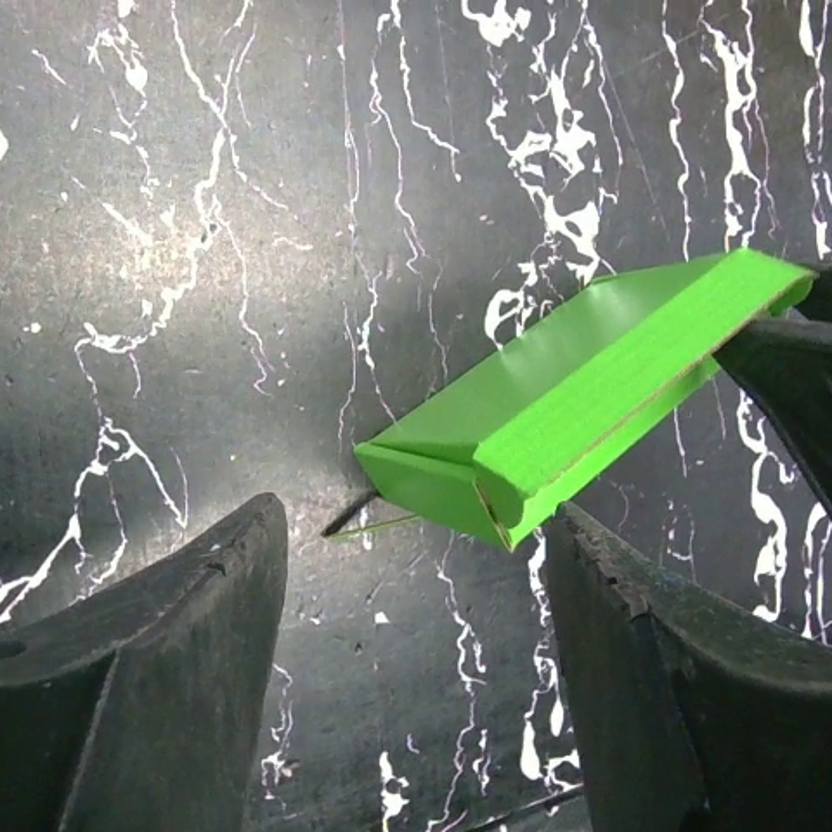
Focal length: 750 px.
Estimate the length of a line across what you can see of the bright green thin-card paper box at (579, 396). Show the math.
Physical span ≈ 13.6 cm
Edge pixels: (413, 512), (776, 260)
Span in the image = √((776 - 413)² + (512 - 260)²) = 442 px
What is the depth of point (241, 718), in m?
0.11
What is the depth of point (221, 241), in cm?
24.0
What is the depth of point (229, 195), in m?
0.24
